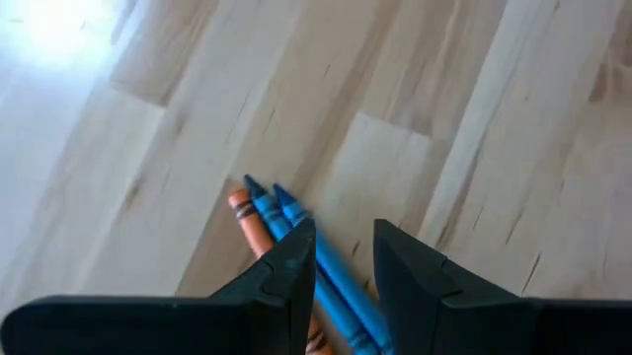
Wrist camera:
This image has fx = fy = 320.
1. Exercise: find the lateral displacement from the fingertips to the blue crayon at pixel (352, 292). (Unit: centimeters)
0.3 cm right.
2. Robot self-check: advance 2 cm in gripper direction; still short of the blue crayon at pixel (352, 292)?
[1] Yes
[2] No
2
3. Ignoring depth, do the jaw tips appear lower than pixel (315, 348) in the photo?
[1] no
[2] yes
1
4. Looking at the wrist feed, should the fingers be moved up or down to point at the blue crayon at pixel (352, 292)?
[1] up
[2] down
2
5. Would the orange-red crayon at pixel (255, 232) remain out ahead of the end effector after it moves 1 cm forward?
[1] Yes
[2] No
1
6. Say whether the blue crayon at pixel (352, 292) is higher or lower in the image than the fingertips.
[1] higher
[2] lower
2
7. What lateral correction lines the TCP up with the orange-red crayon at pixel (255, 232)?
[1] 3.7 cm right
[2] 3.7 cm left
2
